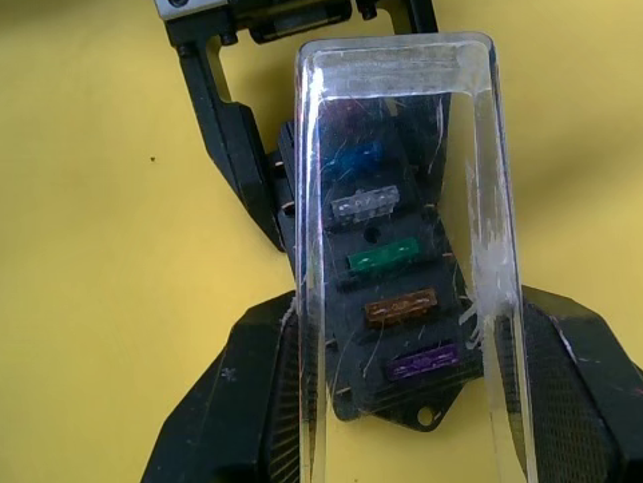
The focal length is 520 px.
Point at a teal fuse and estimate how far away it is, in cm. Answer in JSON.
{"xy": [404, 250], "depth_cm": 11.4}
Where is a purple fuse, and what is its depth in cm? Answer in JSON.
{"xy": [440, 357], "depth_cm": 11.4}
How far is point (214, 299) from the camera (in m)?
0.169
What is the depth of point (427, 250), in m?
0.114
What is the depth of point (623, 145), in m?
0.193
